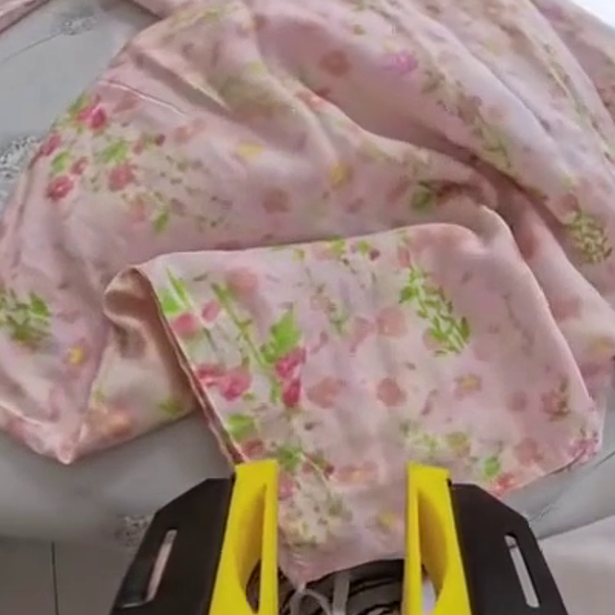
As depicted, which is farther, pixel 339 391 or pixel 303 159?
pixel 303 159

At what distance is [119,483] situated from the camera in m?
0.176

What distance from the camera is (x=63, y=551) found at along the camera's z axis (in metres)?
0.846

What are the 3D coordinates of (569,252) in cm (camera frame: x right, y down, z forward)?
(16.0, -4.5, 24.8)

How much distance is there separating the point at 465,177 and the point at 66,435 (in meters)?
0.245

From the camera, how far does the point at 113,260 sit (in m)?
0.205

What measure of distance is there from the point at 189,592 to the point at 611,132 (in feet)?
1.340

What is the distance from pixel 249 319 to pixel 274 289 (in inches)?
0.68

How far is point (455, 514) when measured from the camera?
87 mm

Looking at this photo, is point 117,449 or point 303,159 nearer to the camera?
point 117,449

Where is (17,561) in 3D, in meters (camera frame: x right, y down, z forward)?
(-0.758, 0.557, 0.819)

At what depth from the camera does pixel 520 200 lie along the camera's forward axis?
251 millimetres

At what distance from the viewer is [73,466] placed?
0.576 feet

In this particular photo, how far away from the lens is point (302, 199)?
0.729 feet

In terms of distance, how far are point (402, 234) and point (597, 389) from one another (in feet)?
0.471

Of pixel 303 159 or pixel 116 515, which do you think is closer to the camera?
pixel 116 515

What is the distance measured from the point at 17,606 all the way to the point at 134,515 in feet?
3.563

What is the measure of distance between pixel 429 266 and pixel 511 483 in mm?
117

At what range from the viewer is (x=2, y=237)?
0.213 meters

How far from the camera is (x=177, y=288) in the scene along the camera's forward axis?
0.619 feet

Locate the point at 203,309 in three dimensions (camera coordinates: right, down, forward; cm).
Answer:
(-4.4, 0.0, 18.8)
